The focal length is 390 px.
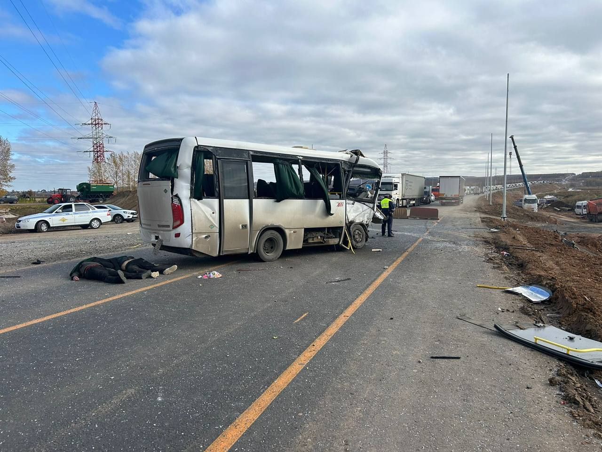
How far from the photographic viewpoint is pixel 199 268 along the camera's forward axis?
29.8 ft

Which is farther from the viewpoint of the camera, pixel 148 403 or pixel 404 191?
pixel 404 191

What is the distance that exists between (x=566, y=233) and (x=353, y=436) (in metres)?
23.0

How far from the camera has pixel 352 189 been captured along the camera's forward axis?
12.2m

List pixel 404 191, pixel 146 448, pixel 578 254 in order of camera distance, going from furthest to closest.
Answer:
pixel 404 191 > pixel 578 254 > pixel 146 448

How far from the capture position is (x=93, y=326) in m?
5.08

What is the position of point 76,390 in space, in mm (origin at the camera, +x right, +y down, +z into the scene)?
(-2010, 1470, 3477)

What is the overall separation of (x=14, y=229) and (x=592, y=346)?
25498mm

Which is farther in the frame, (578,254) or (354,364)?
(578,254)

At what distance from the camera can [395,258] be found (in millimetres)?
10961

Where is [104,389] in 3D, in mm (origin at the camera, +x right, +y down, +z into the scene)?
(-1778, 1472, 3500)

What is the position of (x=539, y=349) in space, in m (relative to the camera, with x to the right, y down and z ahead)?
(2.81, 1.45, 4.57)

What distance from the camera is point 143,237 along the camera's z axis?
29.7 ft

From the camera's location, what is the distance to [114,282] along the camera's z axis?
24.2ft

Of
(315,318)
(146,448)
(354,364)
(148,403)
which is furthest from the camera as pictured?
(315,318)

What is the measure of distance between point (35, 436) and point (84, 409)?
15.5 inches

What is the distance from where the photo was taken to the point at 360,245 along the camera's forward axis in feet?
41.6

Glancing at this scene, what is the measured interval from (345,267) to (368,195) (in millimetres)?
4049

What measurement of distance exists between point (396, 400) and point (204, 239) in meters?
5.93

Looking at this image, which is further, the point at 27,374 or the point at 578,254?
the point at 578,254

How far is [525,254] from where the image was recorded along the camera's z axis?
38.4 ft

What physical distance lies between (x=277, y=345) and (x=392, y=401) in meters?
1.59

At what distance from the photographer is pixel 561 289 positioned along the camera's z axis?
276 inches
